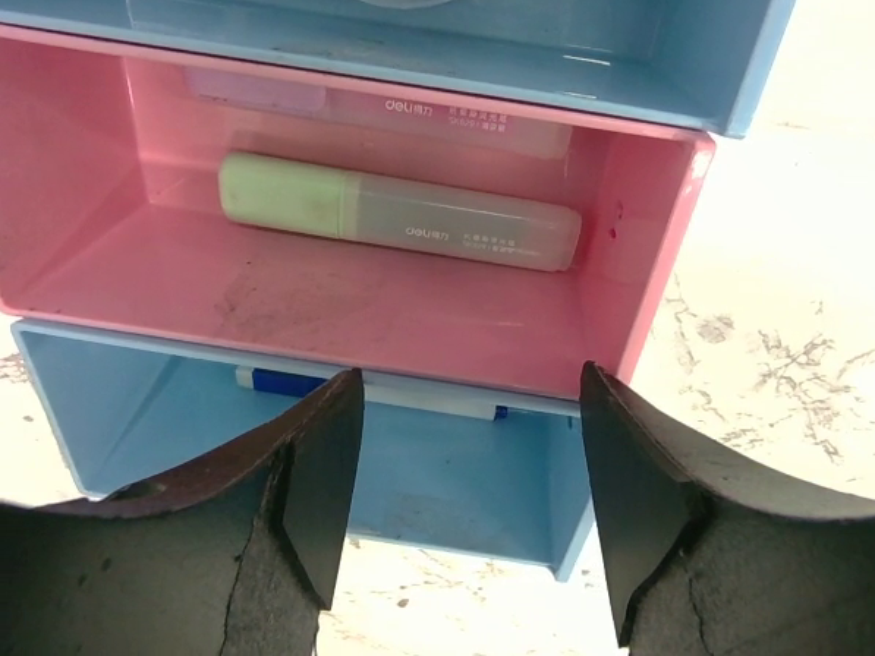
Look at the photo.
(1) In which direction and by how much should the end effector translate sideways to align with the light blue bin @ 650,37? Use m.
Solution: About 0.053 m to the right.
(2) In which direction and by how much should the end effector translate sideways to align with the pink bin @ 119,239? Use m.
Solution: About 0.113 m to the left.
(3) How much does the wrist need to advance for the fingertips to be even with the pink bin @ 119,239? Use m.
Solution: 0.052 m from the fingertips.
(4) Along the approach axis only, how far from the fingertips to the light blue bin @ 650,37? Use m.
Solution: 0.089 m in the pointing direction.
